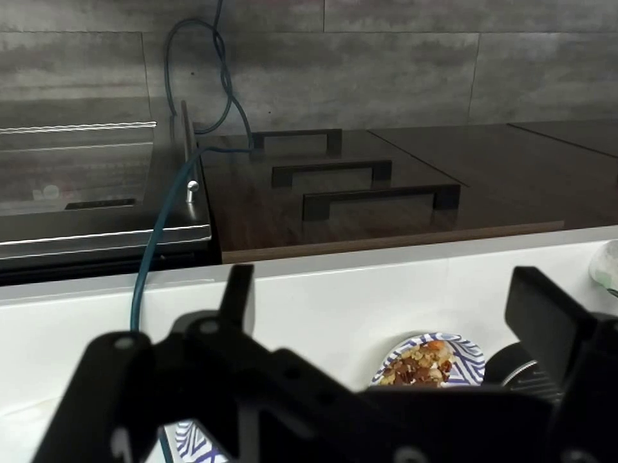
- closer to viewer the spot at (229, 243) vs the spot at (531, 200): The spot at (229, 243).
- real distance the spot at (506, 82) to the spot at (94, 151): 121 cm.
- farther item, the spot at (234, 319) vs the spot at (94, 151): The spot at (94, 151).
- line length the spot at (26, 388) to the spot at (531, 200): 72 cm.
